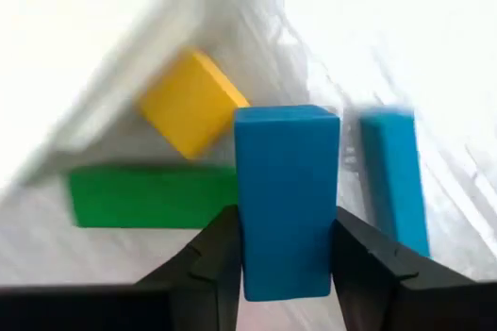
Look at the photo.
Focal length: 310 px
> From where this photo was taken, how far away is the yellow cube @ <189, 104>?
Options: 4 inches | 8 inches | 15 inches
4 inches
> From where this photo was taken, how far away is the green block @ <125, 196>?
Options: 6 inches | 11 inches
6 inches
> From where this photo was taken, how far away is the blue block @ <287, 136>? Measure in inches. A rough figure will do.
3 inches
> Before the grasp: does the yellow cube @ <189, 104> fit within a 2 inches grip aperture?
Options: Yes | No
Yes
> Give the 3D distance separating the blue block @ <287, 136> and the green block @ <125, 196>.
Options: 4 inches | 15 inches | 7 inches | 31 inches
4 inches
